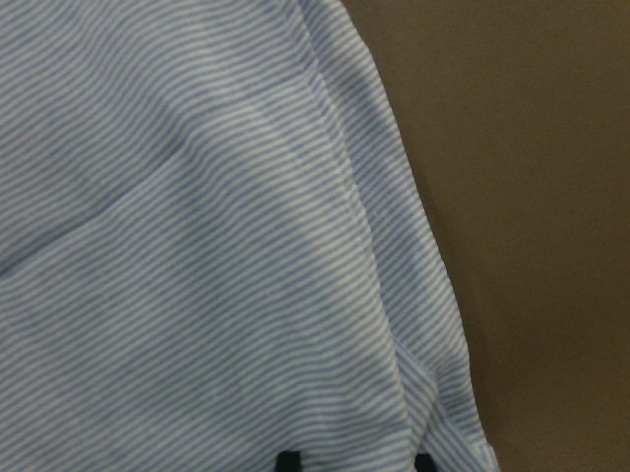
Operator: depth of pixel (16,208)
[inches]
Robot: 5.6 in from the camera.
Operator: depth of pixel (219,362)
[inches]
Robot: 5.5 in from the camera.
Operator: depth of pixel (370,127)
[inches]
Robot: 6.0 in from the camera.
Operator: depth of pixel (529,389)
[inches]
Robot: 5.8 in from the camera.
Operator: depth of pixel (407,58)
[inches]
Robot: 6.2 in from the camera.
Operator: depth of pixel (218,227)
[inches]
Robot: 5.5 in from the camera.
